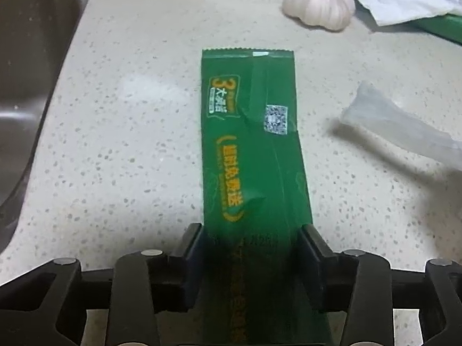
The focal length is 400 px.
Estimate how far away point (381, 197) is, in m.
0.200
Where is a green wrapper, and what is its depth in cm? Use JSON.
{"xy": [254, 182], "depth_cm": 16.7}
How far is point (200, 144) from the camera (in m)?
0.210
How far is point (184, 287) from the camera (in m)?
0.097
